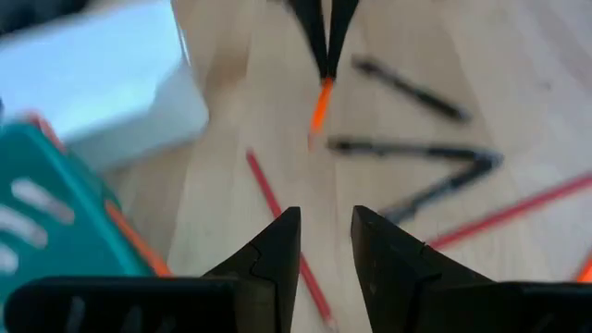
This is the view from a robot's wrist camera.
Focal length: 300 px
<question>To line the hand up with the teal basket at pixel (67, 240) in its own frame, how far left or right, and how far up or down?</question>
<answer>21.6 cm to the left, 9.3 cm down</answer>
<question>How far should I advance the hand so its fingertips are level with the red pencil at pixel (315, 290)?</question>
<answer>7.4 cm</answer>
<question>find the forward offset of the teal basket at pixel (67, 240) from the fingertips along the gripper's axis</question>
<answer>12.9 cm</answer>
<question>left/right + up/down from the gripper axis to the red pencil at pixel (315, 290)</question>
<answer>0.2 cm to the right, 9.9 cm down</answer>
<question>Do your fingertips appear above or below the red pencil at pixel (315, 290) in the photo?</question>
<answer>above</answer>
